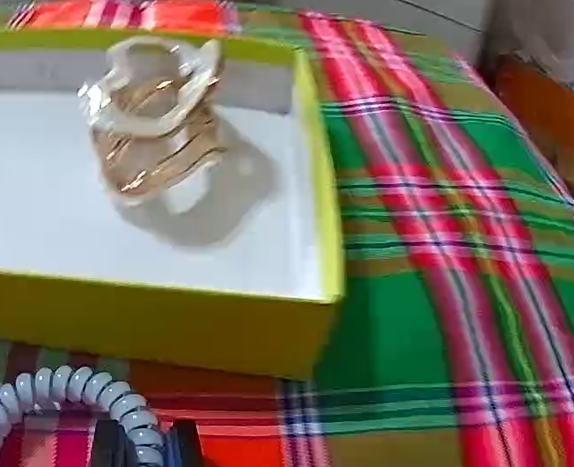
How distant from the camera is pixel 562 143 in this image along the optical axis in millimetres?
981

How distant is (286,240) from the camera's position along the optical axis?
187 millimetres

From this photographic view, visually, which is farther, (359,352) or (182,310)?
(359,352)

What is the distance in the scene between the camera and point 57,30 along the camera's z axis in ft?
0.725

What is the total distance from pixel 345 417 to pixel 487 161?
16.4cm

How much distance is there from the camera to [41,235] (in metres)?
0.165

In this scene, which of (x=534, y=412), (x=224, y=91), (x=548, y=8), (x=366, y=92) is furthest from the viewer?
(x=548, y=8)

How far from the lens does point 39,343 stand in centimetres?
13.2

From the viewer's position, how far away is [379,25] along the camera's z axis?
1.224 feet

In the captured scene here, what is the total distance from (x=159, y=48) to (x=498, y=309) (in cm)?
16.6

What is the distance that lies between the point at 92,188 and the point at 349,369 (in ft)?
0.360

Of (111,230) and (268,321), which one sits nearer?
(268,321)

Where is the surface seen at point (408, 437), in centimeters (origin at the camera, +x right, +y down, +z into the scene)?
(3.6, 5.4, 14.0)

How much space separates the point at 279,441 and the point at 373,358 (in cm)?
4.1

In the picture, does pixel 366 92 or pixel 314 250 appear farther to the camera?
pixel 366 92

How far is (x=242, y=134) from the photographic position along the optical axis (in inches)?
9.07

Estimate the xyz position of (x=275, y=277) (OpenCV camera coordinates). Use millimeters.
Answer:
(-3, 14, 173)

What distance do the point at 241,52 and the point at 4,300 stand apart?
159mm

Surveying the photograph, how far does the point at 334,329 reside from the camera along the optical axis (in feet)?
0.533

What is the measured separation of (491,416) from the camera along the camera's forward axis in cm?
15.1

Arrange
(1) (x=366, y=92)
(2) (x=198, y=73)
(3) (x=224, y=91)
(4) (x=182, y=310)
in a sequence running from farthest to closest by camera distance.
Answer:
1. (1) (x=366, y=92)
2. (3) (x=224, y=91)
3. (2) (x=198, y=73)
4. (4) (x=182, y=310)

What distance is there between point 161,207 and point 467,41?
0.726 m

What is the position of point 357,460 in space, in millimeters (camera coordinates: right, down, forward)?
(21, 57, 132)
